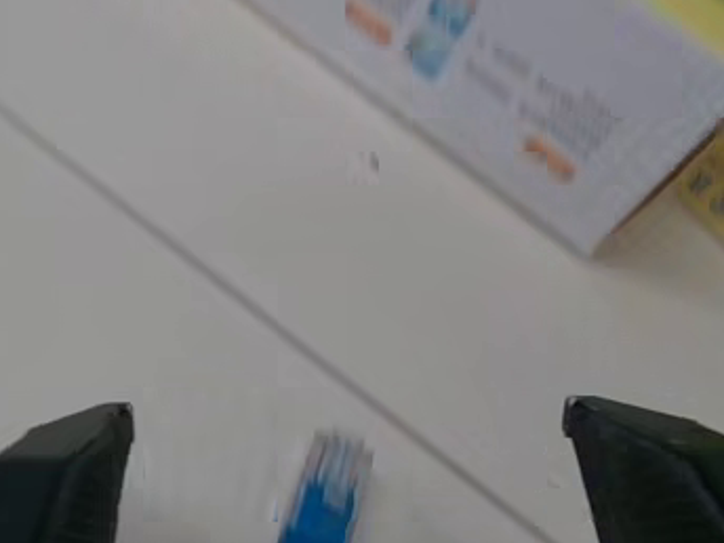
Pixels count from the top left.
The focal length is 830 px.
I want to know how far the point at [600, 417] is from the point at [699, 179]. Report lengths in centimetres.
Just about 18.2cm.
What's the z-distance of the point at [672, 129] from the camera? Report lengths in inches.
8.1in, roughly.
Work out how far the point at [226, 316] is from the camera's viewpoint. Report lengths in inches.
That's 6.7in.
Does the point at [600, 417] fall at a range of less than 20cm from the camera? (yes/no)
Yes.
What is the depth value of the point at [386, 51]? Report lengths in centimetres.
Depth: 22.5cm.
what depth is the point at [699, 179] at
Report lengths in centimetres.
Somewhere near 25.9cm.
